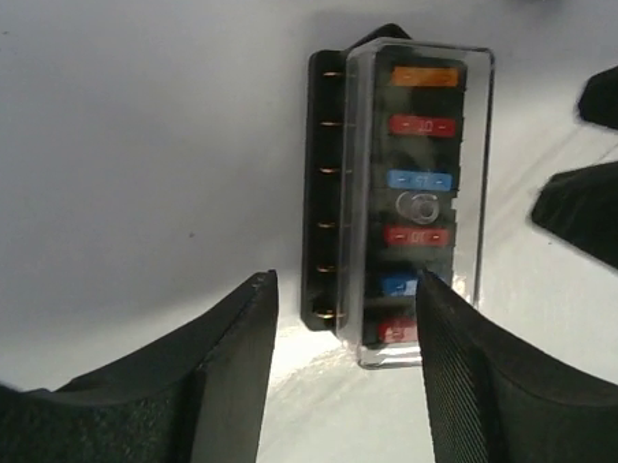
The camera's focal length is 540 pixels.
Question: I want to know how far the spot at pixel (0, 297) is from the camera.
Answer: 6.7 in.

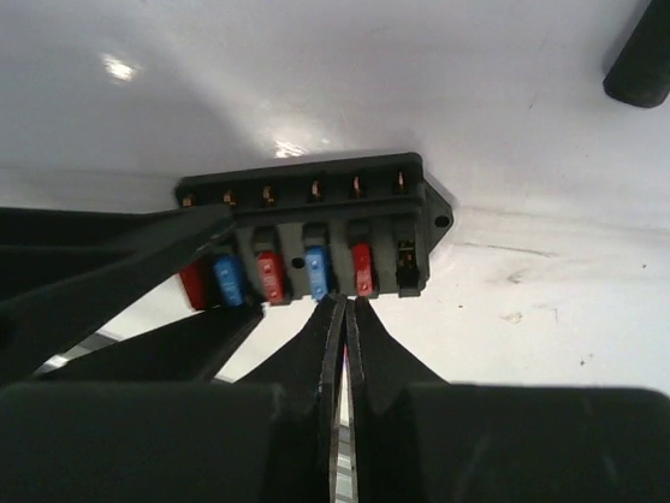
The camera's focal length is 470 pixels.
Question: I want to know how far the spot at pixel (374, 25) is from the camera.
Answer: 5.8 in.

